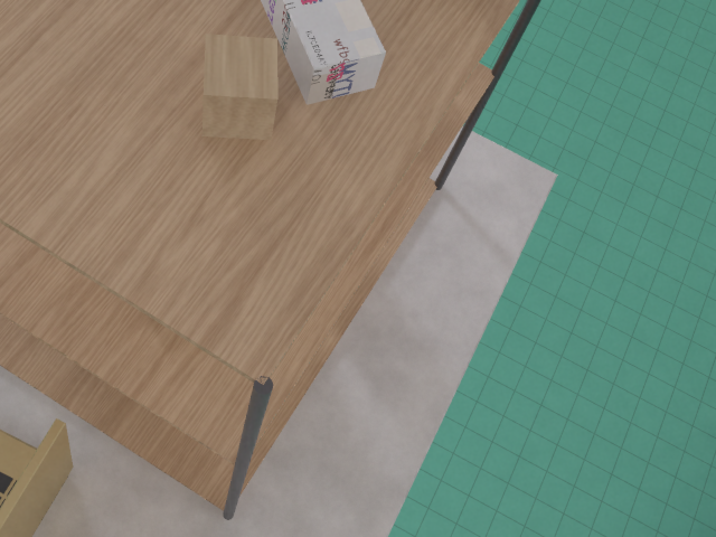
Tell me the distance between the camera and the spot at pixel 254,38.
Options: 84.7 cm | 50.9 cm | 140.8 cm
50.9 cm
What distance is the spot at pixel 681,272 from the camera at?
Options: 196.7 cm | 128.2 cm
196.7 cm
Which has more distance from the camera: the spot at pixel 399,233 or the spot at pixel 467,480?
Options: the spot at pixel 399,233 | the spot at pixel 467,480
the spot at pixel 467,480
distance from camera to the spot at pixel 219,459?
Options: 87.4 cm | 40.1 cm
87.4 cm
